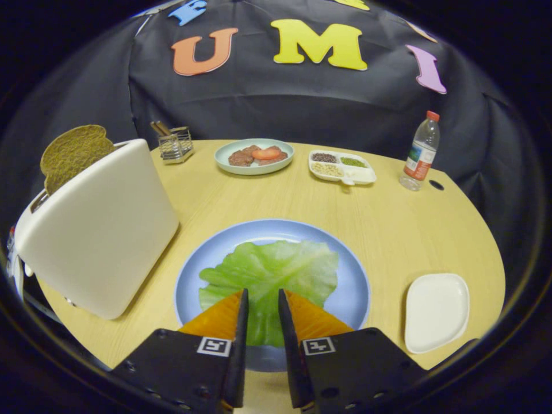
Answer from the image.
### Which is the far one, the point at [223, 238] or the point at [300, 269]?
point at [223, 238]

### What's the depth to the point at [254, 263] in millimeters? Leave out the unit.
193

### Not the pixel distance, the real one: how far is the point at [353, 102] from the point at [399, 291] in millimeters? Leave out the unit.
698

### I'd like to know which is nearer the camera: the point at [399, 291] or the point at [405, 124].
point at [399, 291]

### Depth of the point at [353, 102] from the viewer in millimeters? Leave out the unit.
543

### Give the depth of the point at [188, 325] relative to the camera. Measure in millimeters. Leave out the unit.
76

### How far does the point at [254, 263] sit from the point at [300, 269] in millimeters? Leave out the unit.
50

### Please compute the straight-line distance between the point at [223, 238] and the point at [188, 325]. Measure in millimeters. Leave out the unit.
158

